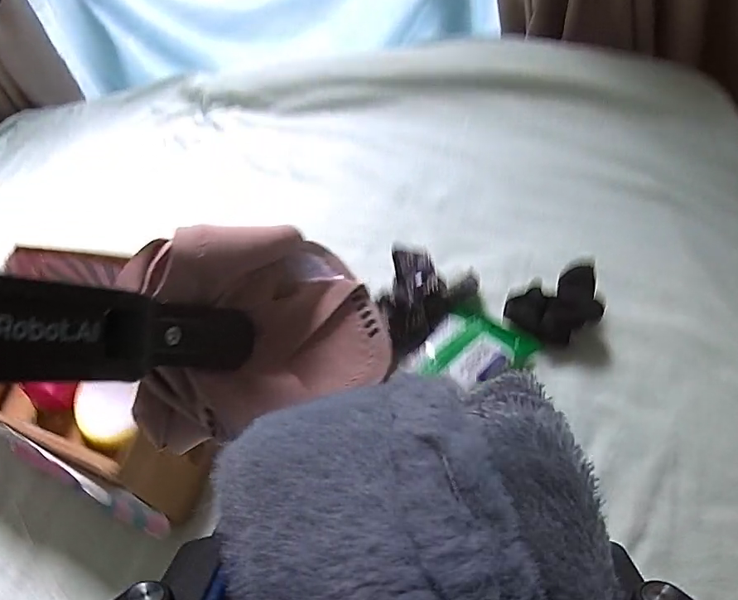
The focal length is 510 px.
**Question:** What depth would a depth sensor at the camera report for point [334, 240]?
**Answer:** 50 centimeters.

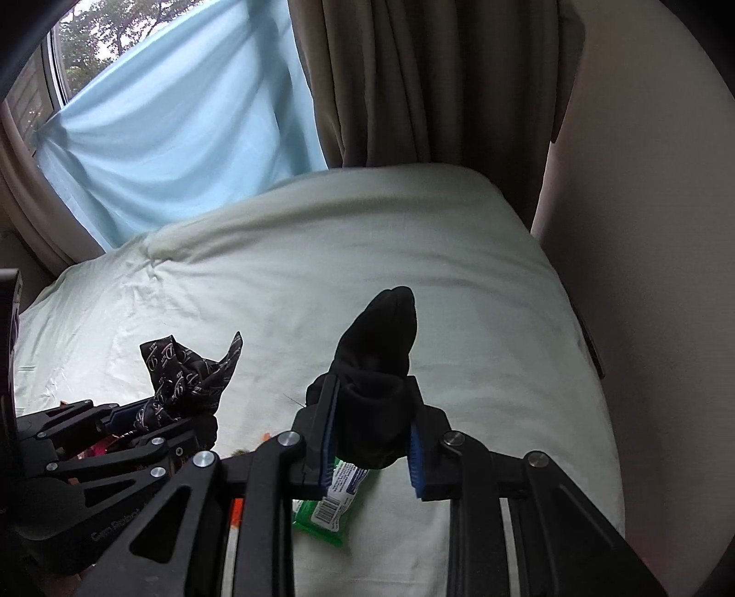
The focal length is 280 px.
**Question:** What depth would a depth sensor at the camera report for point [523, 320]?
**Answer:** 34 centimeters.

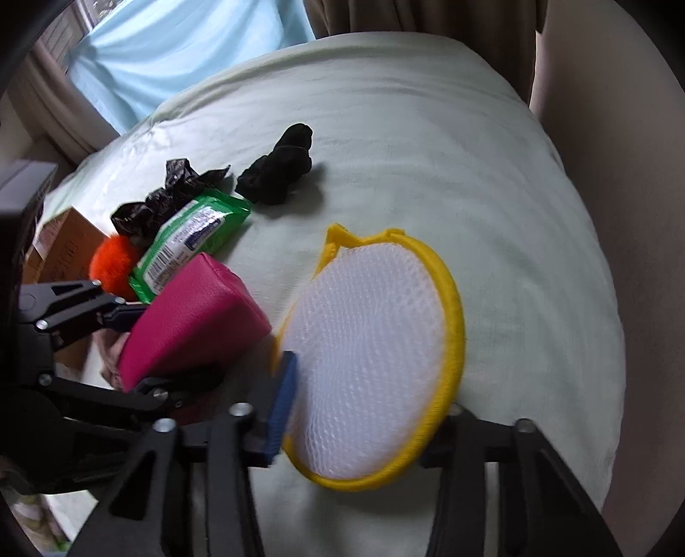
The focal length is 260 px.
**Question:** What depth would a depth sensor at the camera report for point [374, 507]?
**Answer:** 9 centimeters.

